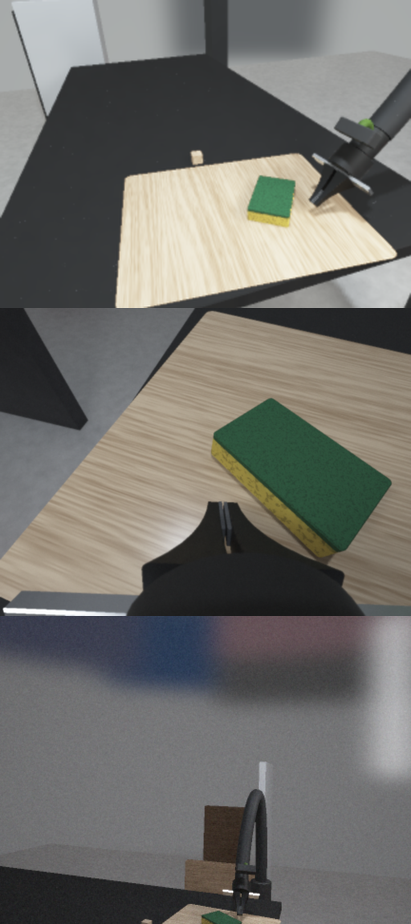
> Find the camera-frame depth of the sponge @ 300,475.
5.4 inches
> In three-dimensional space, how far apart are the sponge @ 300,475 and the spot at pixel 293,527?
1.4 inches
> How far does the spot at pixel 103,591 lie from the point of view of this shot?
4.6 inches
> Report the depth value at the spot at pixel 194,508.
5.8 inches
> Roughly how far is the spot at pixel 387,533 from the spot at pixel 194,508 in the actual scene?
5.5 inches
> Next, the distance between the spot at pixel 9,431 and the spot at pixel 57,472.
18.0 inches
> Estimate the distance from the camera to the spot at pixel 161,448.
6.9 inches
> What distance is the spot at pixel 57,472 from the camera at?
42.4 inches
